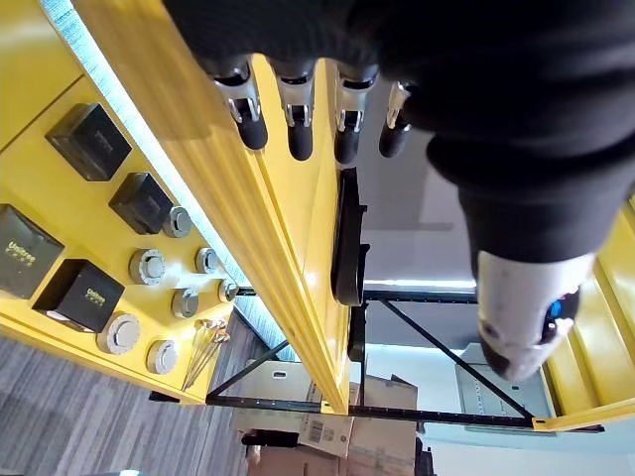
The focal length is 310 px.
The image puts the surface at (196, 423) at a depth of 131.0 cm.
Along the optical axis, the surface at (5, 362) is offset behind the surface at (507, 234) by 56.0 cm.
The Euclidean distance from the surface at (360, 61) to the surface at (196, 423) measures 155.6 cm.
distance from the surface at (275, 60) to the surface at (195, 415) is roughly 151.4 cm
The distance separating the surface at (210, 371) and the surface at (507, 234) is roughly 111.9 cm.
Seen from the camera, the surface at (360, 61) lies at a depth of 6.7 cm.
